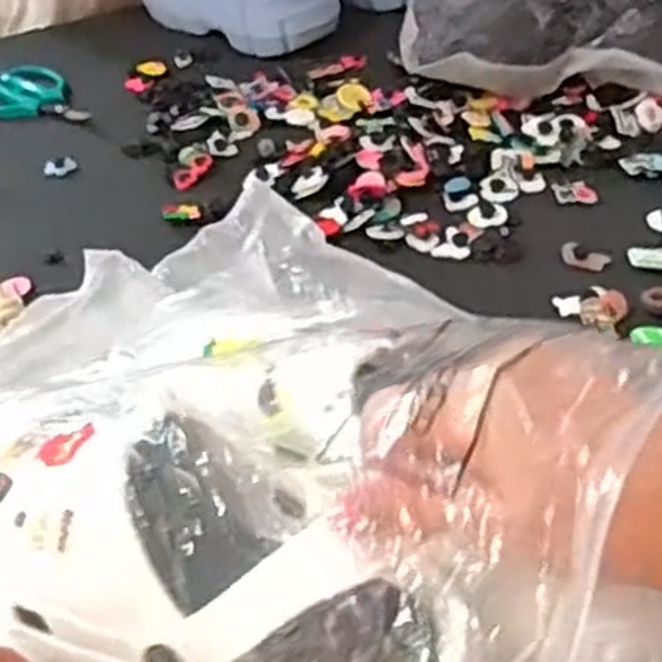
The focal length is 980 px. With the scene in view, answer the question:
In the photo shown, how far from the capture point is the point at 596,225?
0.656 metres

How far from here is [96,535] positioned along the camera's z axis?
0.344 metres

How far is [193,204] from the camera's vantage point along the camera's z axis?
69.0 centimetres

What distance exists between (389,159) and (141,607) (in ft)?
1.469

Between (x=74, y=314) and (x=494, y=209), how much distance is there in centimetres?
29.9

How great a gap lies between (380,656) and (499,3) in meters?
0.587

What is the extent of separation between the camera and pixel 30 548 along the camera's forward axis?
1.186ft

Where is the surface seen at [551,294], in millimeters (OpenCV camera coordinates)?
(136, -23, 605)

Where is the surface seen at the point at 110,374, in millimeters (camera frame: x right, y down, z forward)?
(-98, 19, 435)

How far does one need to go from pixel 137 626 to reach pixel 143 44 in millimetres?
731

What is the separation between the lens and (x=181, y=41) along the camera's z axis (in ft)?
3.055

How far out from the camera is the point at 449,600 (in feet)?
0.908

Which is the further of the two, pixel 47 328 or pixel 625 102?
pixel 625 102

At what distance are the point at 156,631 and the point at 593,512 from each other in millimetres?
155

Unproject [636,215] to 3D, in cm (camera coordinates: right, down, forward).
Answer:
(20.7, -7.9, 66.4)

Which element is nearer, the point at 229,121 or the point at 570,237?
the point at 570,237

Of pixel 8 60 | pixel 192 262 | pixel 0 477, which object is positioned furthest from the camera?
pixel 8 60

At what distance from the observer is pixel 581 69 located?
0.767 meters

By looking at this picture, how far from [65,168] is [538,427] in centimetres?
57.8

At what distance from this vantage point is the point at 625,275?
0.611m

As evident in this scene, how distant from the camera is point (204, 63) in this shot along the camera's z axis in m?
0.895

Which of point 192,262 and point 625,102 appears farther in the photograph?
point 625,102

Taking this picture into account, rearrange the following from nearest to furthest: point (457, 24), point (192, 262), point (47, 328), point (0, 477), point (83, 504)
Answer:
1. point (83, 504)
2. point (0, 477)
3. point (47, 328)
4. point (192, 262)
5. point (457, 24)
